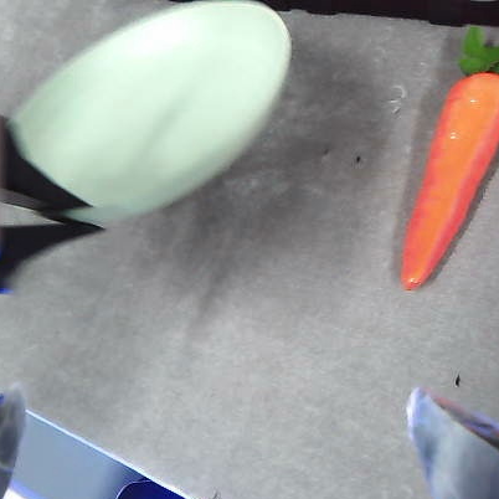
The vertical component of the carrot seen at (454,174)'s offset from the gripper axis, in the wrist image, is two centimetres up.
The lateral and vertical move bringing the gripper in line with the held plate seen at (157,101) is four centimetres left and six centimetres up.
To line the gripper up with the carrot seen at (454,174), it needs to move fourteen centimetres right.
